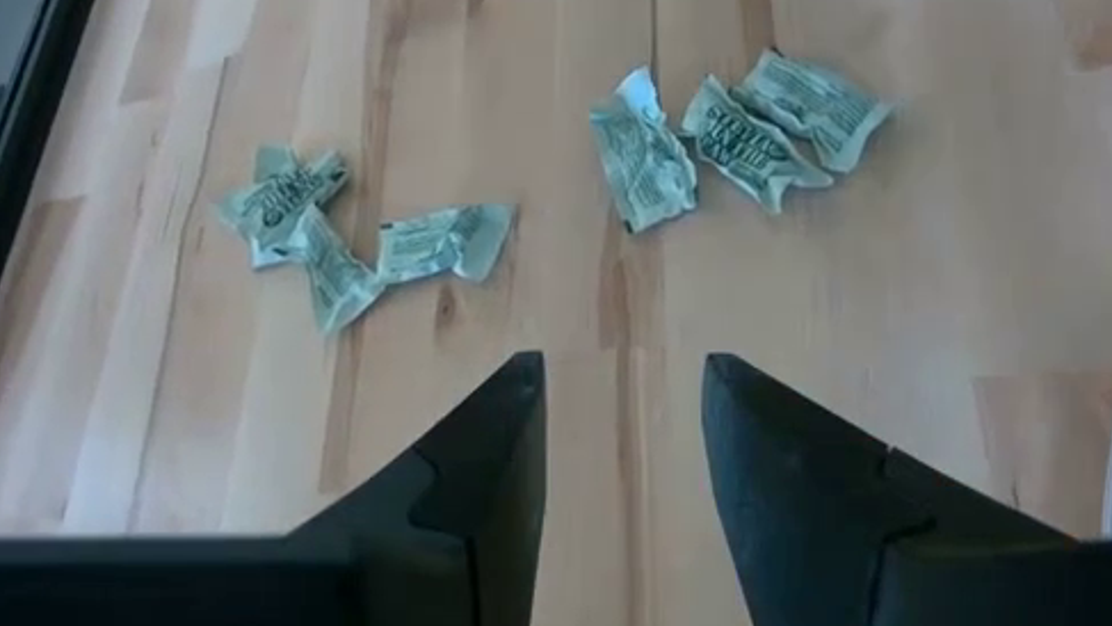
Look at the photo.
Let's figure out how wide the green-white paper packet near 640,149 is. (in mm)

28 mm

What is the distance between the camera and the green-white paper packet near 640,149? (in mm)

265 mm

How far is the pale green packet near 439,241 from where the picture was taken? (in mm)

283 mm

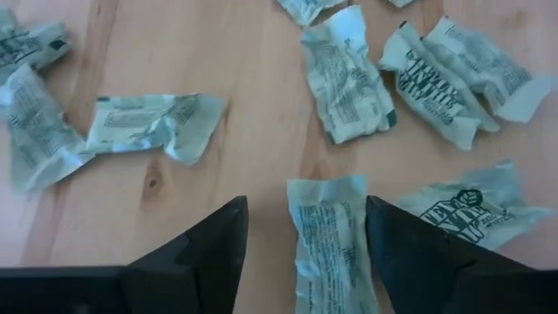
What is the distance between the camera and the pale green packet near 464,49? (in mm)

120 mm

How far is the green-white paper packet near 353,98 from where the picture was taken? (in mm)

119 mm

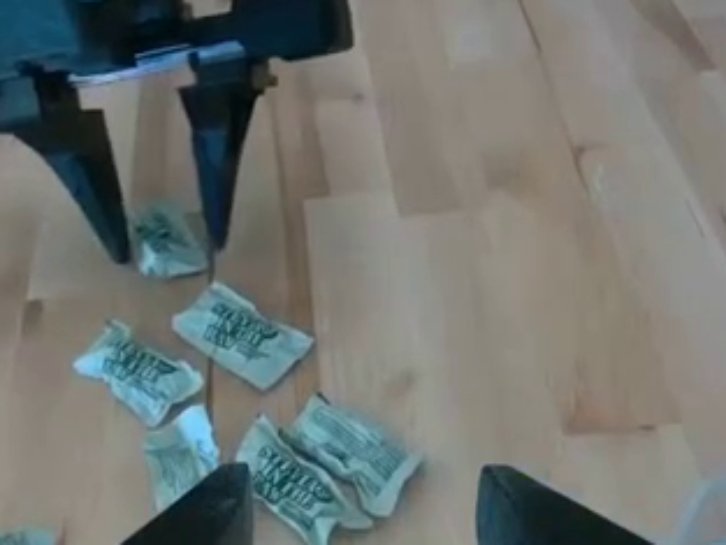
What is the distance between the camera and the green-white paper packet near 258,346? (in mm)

310 mm

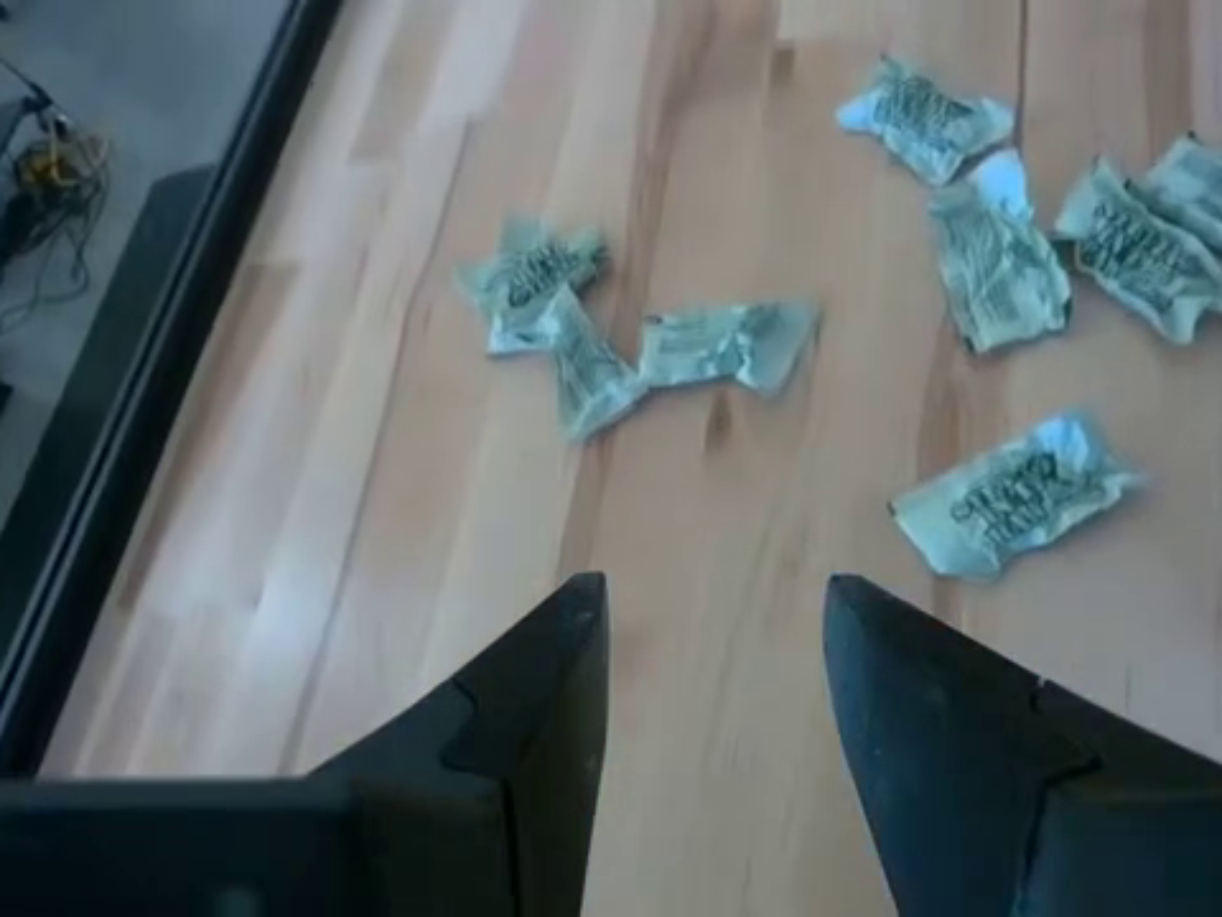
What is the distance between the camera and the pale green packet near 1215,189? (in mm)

212 mm

